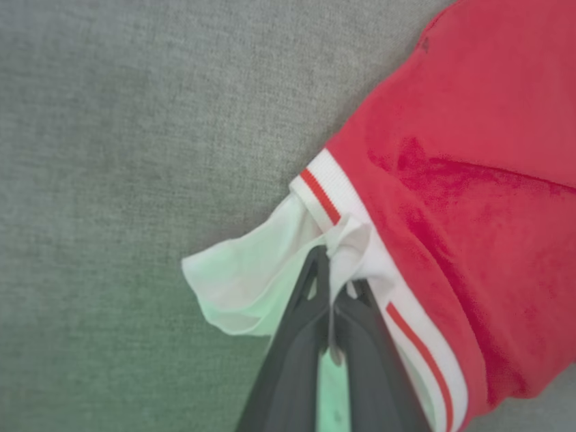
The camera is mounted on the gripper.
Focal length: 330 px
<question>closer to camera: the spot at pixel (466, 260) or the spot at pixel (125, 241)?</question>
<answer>The spot at pixel (125, 241).</answer>
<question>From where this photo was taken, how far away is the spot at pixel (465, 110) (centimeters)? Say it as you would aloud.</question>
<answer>Sixteen centimetres.</answer>
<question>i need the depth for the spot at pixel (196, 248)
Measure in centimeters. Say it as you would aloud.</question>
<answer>Twelve centimetres.</answer>
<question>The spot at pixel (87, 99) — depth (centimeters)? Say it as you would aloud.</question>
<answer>Twelve centimetres.</answer>
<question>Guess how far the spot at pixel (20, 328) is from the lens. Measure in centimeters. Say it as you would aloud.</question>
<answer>Eleven centimetres.</answer>
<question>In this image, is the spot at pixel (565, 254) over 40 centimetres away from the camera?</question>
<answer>No.</answer>
